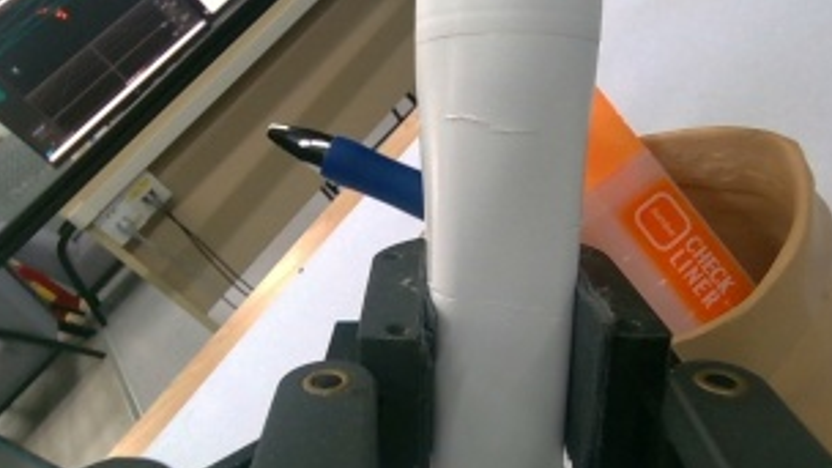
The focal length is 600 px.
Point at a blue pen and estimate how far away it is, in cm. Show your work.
Location: (354, 165)
Edges: (340, 185), (357, 144)
Span in the image = √((357 - 340)² + (185 - 144)²) = 44 px
Actual span ≈ 1.1 cm
Depth = focal length × actual span / span in the image = 600 × 1.1 / 44 = 15.0 cm
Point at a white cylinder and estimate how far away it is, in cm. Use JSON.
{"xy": [507, 4], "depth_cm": 7.2}
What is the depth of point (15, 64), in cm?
156.2
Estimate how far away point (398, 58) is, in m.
1.728
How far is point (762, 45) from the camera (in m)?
0.278
